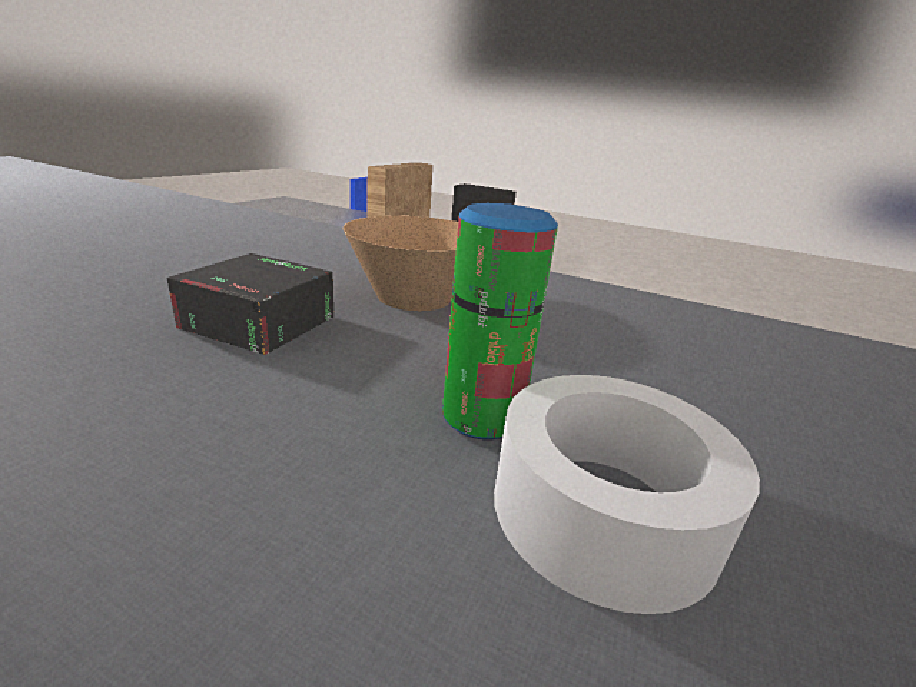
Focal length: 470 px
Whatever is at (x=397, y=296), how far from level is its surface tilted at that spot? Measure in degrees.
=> 63 degrees
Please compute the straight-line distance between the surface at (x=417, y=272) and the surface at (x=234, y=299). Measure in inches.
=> 6 inches
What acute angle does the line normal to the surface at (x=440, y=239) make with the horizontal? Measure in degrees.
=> 26 degrees
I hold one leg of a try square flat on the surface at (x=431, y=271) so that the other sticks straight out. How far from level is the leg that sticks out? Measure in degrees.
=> 26 degrees
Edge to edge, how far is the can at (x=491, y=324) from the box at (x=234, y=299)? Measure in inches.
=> 6 inches
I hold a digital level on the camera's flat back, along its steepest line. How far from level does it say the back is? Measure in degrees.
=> 64 degrees
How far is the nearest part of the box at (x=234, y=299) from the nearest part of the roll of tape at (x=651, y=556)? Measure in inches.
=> 8 inches
